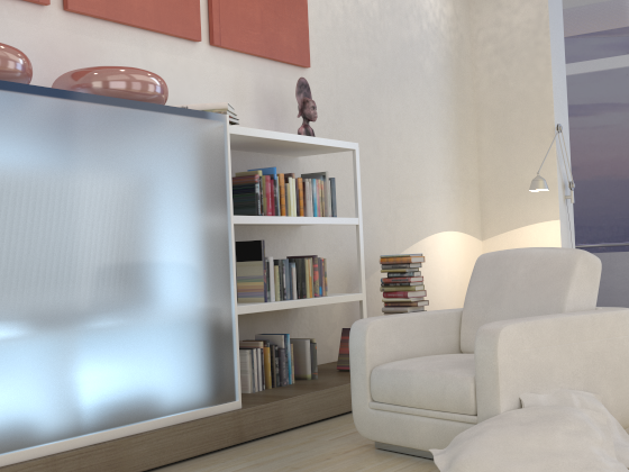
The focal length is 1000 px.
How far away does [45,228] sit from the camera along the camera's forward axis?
3.76m

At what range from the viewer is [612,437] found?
3968 millimetres

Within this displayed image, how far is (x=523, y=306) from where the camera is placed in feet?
14.6

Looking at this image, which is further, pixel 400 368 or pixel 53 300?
pixel 400 368

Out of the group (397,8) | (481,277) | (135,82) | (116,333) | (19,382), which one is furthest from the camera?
(397,8)

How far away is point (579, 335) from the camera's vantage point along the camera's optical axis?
408cm

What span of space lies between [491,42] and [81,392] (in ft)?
19.3

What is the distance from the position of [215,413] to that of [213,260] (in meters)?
0.70

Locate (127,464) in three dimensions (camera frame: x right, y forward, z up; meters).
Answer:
(-0.76, 4.01, -0.92)

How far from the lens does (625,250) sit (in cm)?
1508

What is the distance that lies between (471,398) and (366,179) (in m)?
3.41

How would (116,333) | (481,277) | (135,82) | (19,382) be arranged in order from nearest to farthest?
(19,382), (116,333), (135,82), (481,277)

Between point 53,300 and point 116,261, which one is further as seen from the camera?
point 116,261

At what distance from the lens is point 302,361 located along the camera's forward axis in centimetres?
571

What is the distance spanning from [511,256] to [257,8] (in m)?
2.43

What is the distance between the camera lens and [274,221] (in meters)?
5.39

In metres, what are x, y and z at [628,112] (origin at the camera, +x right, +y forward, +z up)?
(4.74, 15.15, 1.86)

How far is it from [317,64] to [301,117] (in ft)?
1.42

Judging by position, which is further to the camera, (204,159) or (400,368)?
(204,159)

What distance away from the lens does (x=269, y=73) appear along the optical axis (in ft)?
20.4

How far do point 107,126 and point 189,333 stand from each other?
3.26 ft

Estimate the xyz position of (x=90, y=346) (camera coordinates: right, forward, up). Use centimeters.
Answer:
(-89, 392, -44)

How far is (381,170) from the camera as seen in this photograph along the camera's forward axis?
7.33m
